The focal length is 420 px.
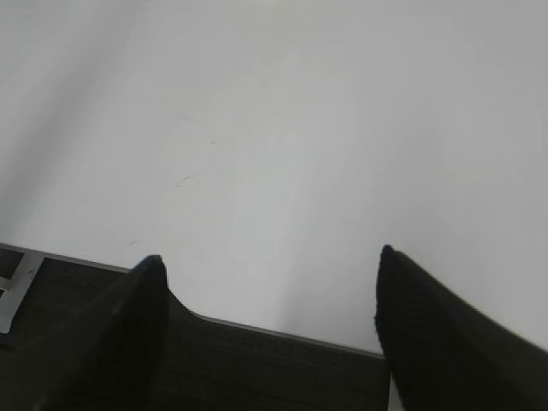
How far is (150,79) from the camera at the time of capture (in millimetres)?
461

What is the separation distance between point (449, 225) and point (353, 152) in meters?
0.106

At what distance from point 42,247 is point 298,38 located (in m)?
0.337

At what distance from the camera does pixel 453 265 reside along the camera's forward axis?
0.333m

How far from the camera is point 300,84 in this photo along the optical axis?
44.2 centimetres

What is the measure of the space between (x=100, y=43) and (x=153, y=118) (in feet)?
0.467

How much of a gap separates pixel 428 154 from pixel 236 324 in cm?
22.7

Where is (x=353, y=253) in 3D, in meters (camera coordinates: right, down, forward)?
(0.063, 0.051, 0.343)

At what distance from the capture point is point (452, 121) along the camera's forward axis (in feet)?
1.325

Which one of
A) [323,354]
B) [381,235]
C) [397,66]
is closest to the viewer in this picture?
[323,354]

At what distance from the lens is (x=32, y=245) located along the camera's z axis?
368 mm

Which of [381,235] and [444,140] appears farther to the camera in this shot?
[444,140]

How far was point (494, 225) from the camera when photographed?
34.7 centimetres

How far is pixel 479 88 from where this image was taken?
1.384 ft

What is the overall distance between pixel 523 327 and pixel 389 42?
31.0 cm

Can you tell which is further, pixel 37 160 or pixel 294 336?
pixel 37 160

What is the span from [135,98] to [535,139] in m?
0.394

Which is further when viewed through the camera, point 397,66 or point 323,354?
point 397,66

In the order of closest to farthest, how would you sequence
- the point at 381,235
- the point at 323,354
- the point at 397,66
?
the point at 323,354, the point at 381,235, the point at 397,66

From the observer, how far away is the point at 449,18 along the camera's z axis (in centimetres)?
47.6

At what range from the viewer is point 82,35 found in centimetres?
50.6

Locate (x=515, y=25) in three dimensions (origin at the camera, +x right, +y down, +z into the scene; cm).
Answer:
(26.1, -18.0, 46.3)

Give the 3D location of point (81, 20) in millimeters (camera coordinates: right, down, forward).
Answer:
(-238, -209, 520)
